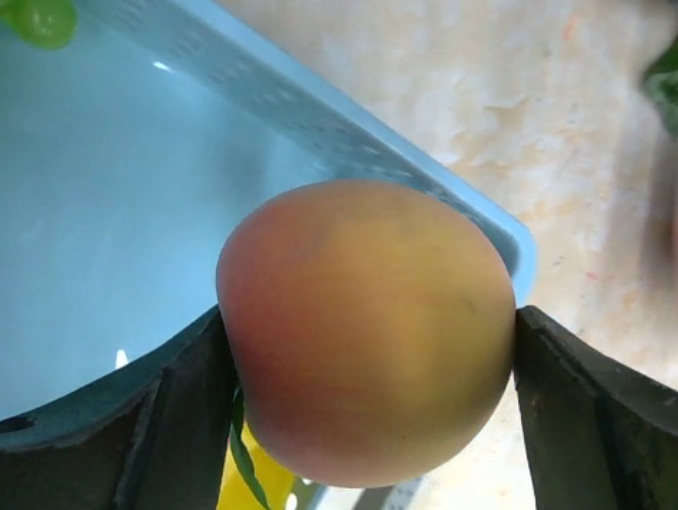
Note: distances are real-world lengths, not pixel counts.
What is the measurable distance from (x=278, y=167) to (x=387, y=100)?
58mm

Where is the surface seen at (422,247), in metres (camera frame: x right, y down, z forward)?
(0.018, -0.002, 0.119)

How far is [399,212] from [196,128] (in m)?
0.121

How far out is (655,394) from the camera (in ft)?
0.281

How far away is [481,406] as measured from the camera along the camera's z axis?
122mm

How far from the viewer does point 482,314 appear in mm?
120

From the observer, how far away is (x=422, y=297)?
11.4 centimetres

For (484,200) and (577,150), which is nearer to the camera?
(484,200)

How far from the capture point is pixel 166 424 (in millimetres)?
97

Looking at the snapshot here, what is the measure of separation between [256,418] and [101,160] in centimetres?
12.8

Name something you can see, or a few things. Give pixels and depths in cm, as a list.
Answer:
- orange-yellow round fruit [366, 332]: 11.0 cm
- light-blue basket [269, 68]: 14.1 cm

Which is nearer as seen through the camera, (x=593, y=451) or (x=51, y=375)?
(x=593, y=451)

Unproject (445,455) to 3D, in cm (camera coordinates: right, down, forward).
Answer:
(2.4, 4.4, 12.3)

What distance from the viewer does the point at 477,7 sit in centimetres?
24.9

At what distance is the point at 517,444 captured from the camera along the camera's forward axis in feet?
1.104

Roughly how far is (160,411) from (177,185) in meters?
0.138

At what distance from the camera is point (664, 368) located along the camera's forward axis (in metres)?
0.375

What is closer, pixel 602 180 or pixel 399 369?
pixel 399 369
